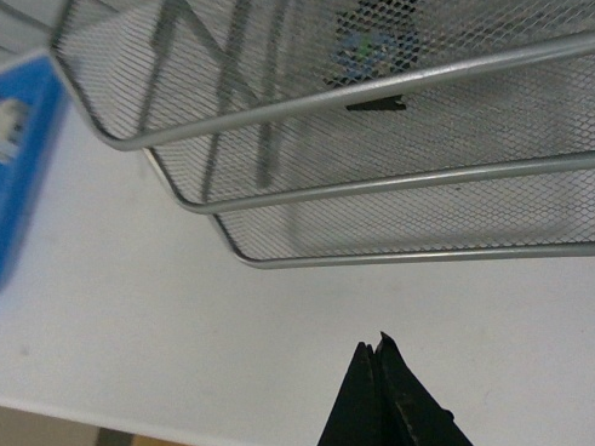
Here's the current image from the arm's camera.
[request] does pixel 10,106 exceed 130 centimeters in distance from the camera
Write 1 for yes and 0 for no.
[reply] 0
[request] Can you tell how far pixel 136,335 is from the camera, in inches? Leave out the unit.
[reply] 15.8
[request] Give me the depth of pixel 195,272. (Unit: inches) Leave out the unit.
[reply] 15.3
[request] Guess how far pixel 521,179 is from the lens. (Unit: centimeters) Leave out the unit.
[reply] 28.0
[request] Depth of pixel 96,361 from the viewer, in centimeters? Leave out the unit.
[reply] 41.4
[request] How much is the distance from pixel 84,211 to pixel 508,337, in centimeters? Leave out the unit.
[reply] 41.6
